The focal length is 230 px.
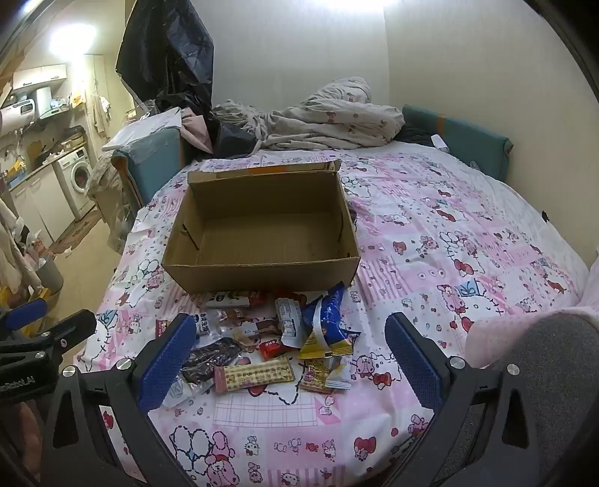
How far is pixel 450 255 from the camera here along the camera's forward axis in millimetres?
375

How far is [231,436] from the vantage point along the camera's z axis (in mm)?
188

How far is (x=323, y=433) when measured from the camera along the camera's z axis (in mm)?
188

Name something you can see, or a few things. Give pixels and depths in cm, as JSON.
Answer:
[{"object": "teal headboard", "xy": [461, 142], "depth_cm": 86.3}, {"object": "cardboard box", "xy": [262, 240], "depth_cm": 43.9}, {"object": "blue-and-yellow packet", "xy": [326, 330], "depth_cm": 24.6}, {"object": "tan bar", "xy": [255, 378], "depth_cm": 24.3}, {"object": "pink cartoon-print bedsheet", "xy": [449, 240], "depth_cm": 41.2}]

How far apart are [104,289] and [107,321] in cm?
105.1

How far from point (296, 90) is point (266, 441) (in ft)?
6.248

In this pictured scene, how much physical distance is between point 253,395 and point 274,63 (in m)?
1.909

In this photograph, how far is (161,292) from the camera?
373 mm

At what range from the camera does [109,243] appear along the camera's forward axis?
71.3cm

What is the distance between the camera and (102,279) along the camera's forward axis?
1.087 m

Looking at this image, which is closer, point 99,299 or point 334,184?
point 334,184

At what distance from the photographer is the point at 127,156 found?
517 mm

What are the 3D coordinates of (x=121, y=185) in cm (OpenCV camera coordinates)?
(-68.9, -26.0, 73.2)

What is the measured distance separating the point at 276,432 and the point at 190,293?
27.2cm

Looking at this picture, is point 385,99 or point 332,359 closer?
point 332,359

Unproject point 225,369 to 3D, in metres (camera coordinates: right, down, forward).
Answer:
(-0.080, 0.148, 0.249)

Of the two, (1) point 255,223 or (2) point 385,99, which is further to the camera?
(2) point 385,99

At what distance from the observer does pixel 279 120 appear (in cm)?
111.1
